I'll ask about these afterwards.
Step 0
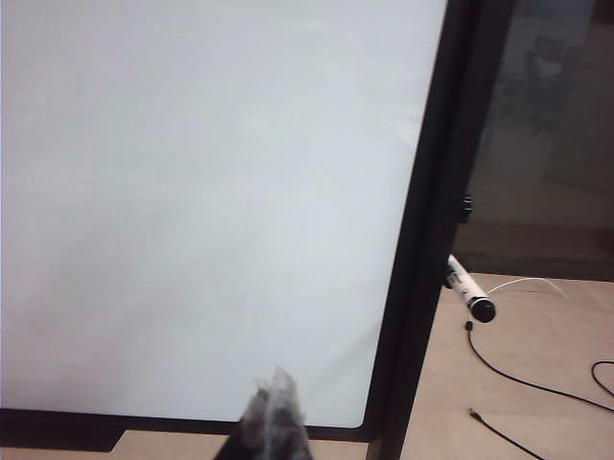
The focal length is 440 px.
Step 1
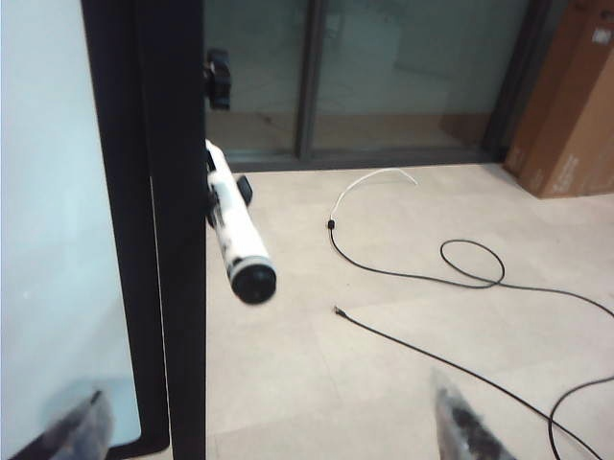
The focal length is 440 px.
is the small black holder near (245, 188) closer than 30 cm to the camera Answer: yes
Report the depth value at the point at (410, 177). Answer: ~219.4 cm
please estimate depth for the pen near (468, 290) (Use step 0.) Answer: ~29.4 cm
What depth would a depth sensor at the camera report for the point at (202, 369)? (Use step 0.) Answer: ~37.4 cm
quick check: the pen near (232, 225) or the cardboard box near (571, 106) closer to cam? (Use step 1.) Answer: the pen
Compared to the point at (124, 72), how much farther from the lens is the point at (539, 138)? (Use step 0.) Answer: ~160.7 cm
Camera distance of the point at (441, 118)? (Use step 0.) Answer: ~28.7 cm
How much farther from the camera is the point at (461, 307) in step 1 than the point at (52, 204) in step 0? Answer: 110.1 cm
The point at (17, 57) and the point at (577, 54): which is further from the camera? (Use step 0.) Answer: the point at (577, 54)
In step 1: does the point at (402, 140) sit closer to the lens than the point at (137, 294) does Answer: no
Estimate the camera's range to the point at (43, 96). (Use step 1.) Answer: ~15.1 cm
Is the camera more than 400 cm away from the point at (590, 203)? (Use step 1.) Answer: no
